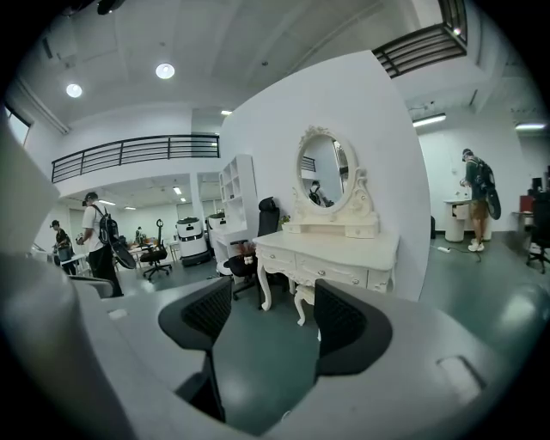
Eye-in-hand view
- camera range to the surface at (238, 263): 1.349 metres
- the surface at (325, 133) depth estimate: 0.816 metres
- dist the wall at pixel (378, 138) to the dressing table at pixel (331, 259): 0.763 metres
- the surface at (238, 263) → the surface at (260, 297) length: 0.436 metres
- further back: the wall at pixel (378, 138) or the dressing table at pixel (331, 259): The wall
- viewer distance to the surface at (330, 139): 0.831 metres
